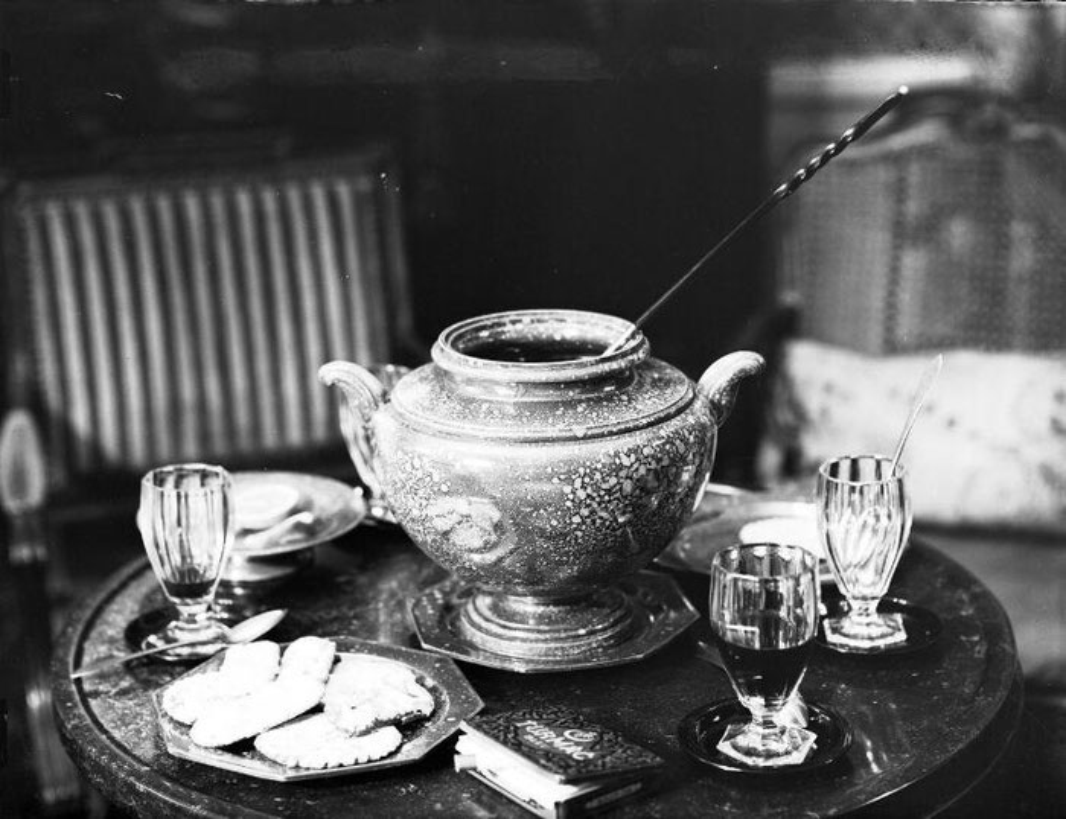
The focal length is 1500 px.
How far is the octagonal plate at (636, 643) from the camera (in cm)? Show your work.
Edge pixels: (410, 623), (700, 616)
Real span ≈ 22.6 cm
Apparent span = sqrt((700 - 410)^2 + (623 - 616)^2) = 290 px
Depth = focal length * real span / apparent span = 1500 * 22.6 / 290 = 116.9 cm
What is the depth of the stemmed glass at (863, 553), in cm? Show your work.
Edge pixels: (860, 454), (872, 650)
Real span ≈ 15.1 cm
Apparent span = sqrt((872 - 860)^2 + (650 - 454)^2) = 196 px
Depth = focal length * real span / apparent span = 1500 * 15.1 / 196 = 115.6 cm
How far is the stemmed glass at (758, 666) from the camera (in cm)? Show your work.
Edge pixels: (764, 543), (764, 764)
Real span ≈ 14.3 cm
Apparent span = 764 - 543 = 221 px
Depth = focal length * real span / apparent span = 1500 * 14.3 / 221 = 97.1 cm
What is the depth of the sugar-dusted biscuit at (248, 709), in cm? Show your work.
Edge pixels: (191, 739), (323, 684)
Real span ≈ 9.7 cm
Apparent span = sqrt((323 - 191)^2 + (739 - 684)^2) = 143 px
Depth = focal length * real span / apparent span = 1500 * 9.7 / 143 = 101.7 cm
